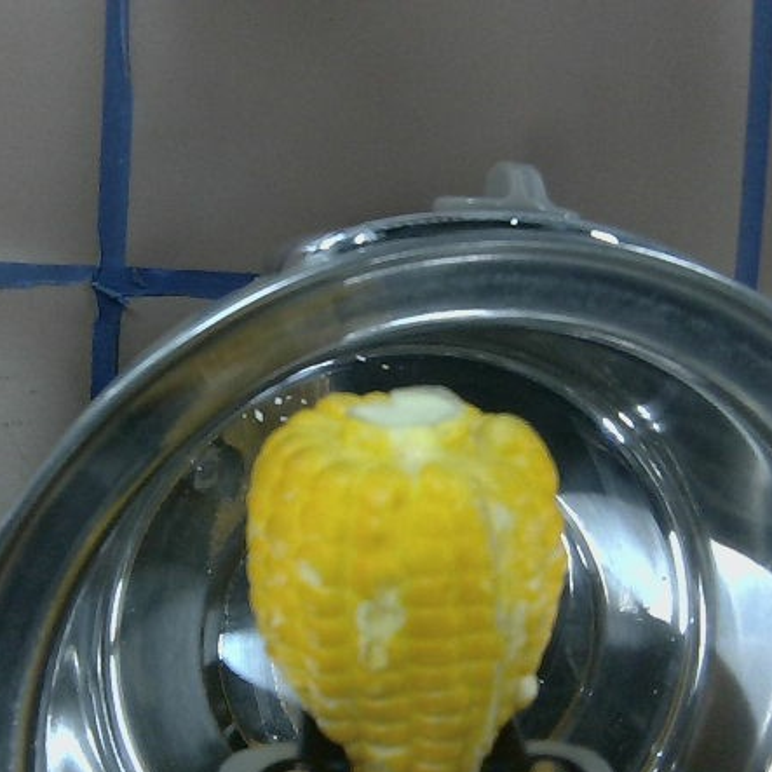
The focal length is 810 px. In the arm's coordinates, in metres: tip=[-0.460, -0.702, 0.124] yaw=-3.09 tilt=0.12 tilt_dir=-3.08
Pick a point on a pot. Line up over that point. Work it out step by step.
Pot: pixel (675, 649)
Where the gripper would land: (396, 710)
Offset right in the picture ≈ 0.105 m
Offset up in the picture ≈ -0.024 m, after correcting for the viewing angle (in raw pixels, the point is above the landing spot)
Picture right, in the arm's axes = (cos(yaw), sin(yaw)) = (cos(-3.09), sin(-3.09)) = (-0.999, -0.052)
Picture up, in the arm's axes = (-sin(yaw), cos(yaw)) = (0.052, -0.999)
Move = offset right * picture right + offset up * picture up = 0.105 * (-0.999, -0.052) + (-0.024) * (0.052, -0.999) = (-0.106, 0.019) m
Target = tip + move = (-0.460, -0.702) + (-0.106, 0.019) = (-0.566, -0.683) m
Distance to move = sqrt((-0.106)^2 + 0.019^2) = 0.108 m
Lined up already (within 0.02 m)? 0.108 >= 0.02, so no
